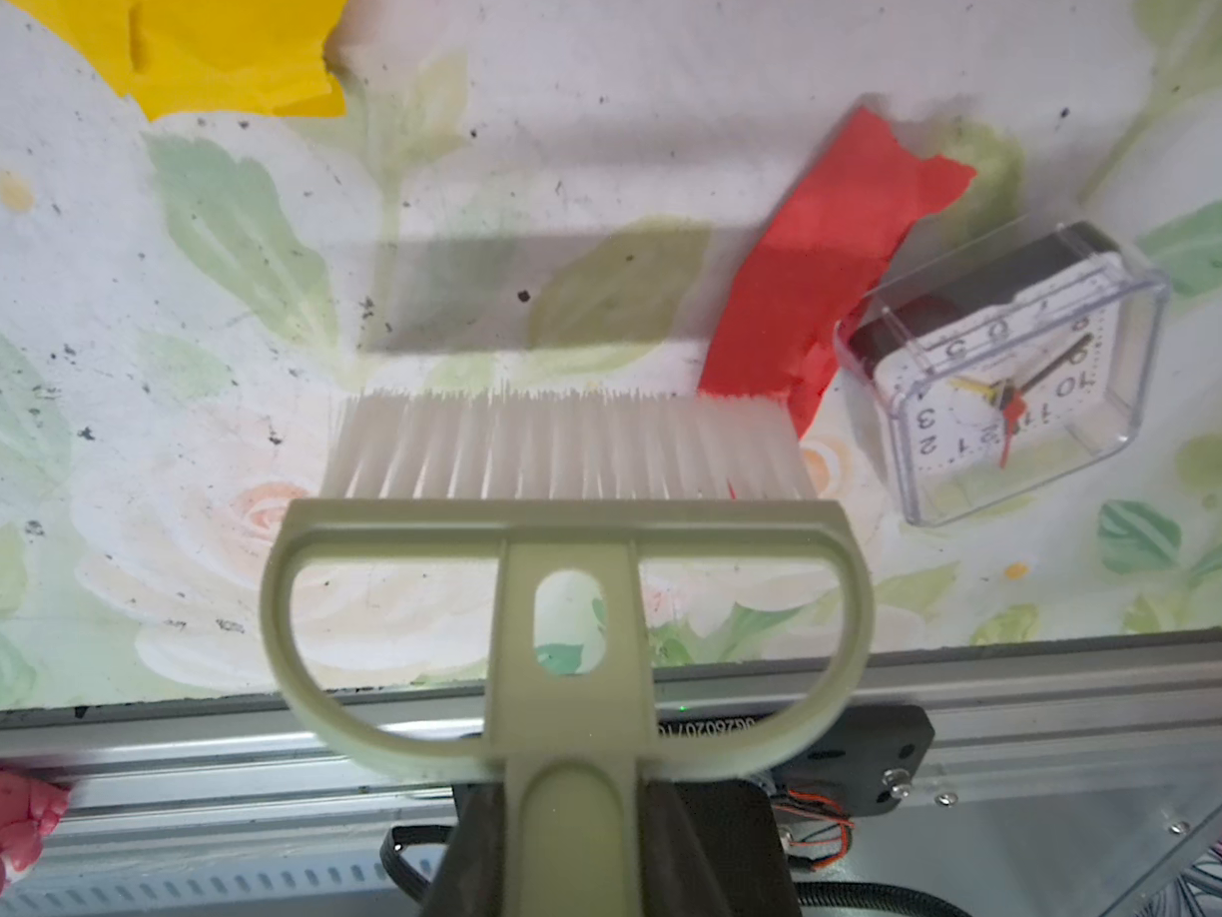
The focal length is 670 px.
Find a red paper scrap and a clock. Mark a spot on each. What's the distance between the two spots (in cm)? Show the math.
Red paper scrap: at (873, 188), depth ≈ 14.8 cm
Clock: at (999, 346), depth ≈ 14.8 cm
Difference in the image plane ≈ 4.3 cm
Depth difference = 14.8 - 14.8 = 0.0 cm
Straight-line distance = sqrt(difference in the image plane^2 + depth difference^2) = sqrt(4.3^2 + 0.0^2) = 4.3 cm
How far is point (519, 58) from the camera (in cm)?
13.5
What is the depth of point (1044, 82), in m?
0.144
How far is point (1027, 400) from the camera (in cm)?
15.6
